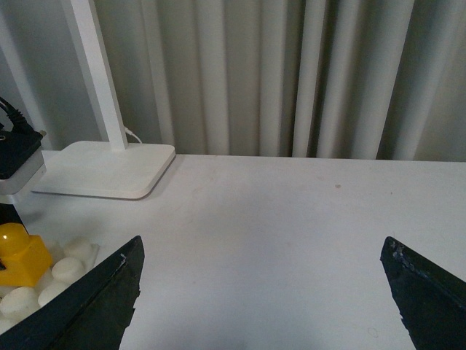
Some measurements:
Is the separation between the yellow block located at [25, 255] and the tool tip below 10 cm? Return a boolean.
false
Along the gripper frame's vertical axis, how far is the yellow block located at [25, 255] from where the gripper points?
down by 12.0 cm
